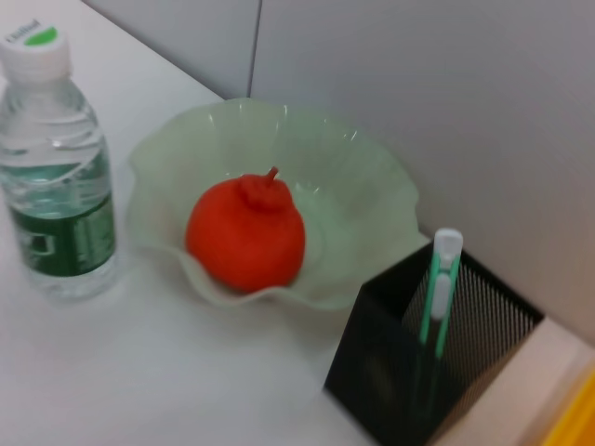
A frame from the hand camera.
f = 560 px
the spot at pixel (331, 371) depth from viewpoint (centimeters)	34
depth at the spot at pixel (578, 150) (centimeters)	37
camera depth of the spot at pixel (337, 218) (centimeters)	47
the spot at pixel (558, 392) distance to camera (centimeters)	40
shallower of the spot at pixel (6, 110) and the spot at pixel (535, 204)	spot at pixel (6, 110)
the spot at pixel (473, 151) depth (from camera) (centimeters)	42
